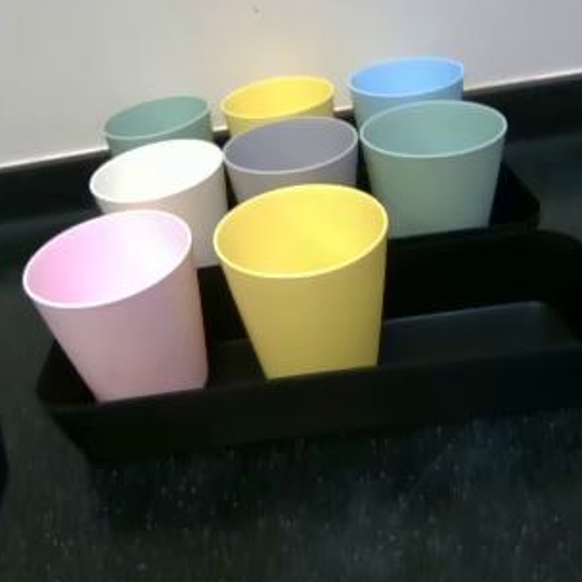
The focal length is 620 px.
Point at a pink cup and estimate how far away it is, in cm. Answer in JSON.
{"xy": [129, 360], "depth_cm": 26.6}
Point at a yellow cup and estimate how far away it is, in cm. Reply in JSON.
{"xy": [303, 234], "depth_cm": 29.8}
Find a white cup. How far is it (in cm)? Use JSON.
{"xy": [161, 177], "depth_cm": 35.7}
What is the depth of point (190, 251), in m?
0.271
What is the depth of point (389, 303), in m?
0.331
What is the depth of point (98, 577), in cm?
24.0
